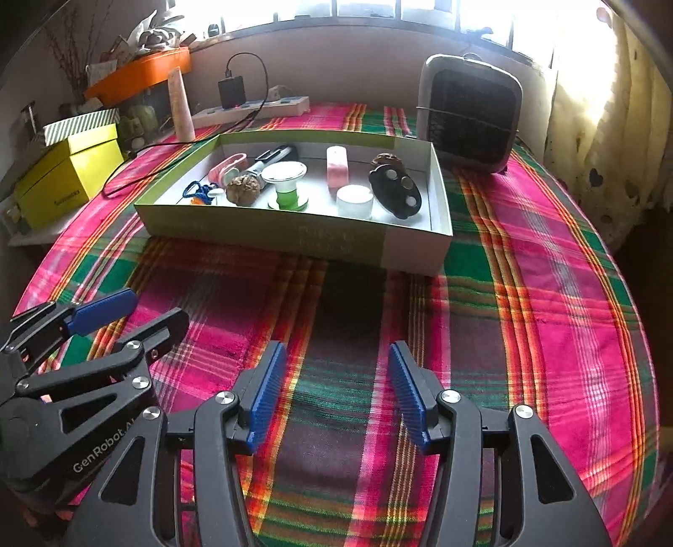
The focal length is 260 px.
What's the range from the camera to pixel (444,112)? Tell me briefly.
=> 8.3 inches.
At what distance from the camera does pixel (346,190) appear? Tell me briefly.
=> Estimated at 7.2 inches.
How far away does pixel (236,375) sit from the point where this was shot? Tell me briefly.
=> 4.7 inches from the camera.
